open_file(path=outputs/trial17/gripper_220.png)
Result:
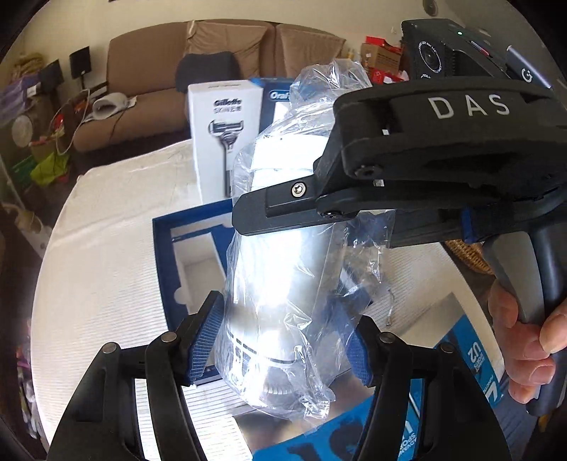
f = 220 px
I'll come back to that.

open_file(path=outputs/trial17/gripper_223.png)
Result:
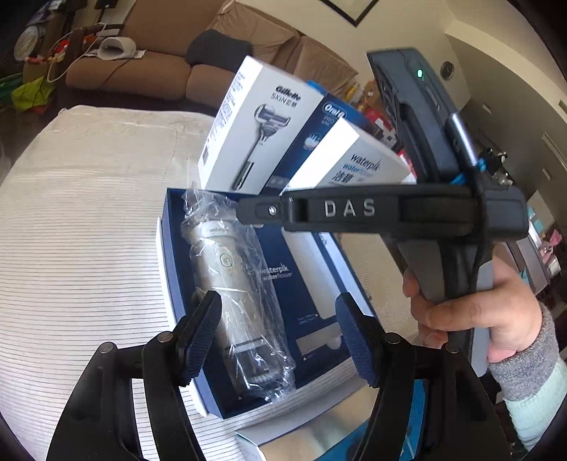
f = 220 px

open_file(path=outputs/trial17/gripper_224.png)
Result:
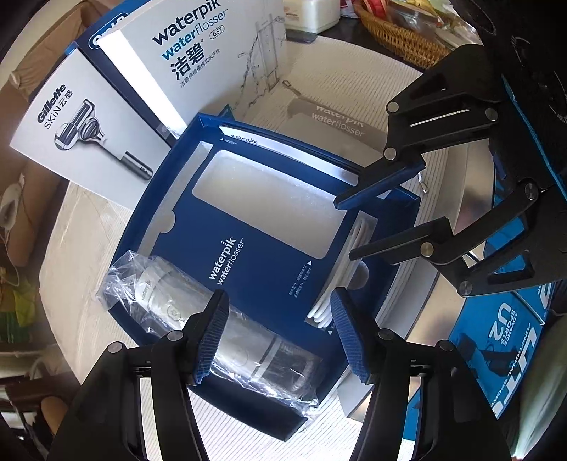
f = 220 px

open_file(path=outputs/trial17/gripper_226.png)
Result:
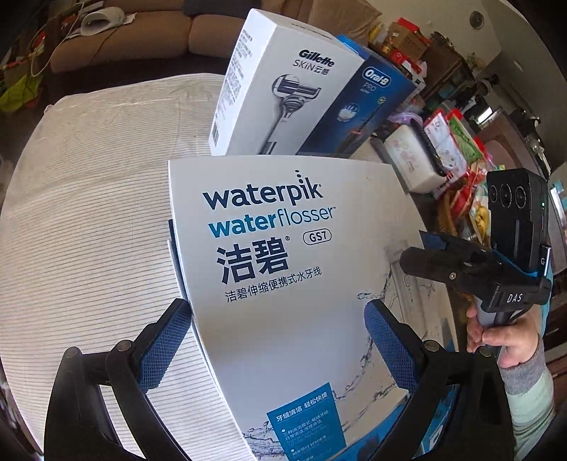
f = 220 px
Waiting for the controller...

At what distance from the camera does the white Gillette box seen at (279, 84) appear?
about 171 mm
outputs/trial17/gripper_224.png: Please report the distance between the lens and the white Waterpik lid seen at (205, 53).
about 128 mm
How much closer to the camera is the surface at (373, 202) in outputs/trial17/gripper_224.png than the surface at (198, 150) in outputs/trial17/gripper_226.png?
140 mm
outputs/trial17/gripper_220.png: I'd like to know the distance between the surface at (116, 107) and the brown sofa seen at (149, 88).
about 456 mm
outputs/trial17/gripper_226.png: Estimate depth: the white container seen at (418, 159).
about 442 mm
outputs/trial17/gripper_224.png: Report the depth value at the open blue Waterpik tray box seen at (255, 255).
about 147 mm
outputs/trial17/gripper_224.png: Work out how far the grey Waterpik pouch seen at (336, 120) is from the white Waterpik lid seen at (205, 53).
about 159 mm
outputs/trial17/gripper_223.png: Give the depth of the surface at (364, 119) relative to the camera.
about 308 mm
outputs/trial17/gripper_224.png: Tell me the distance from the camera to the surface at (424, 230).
about 96 mm
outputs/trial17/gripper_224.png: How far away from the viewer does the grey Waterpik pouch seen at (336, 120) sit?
about 219 mm
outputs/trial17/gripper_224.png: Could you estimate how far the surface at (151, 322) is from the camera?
about 131 mm
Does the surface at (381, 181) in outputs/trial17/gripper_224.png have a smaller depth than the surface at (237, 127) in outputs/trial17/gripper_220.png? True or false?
true
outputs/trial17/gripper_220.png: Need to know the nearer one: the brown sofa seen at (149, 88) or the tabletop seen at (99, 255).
the tabletop
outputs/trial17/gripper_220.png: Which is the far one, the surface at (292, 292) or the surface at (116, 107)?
the surface at (116, 107)
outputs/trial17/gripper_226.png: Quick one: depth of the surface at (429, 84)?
about 1551 mm
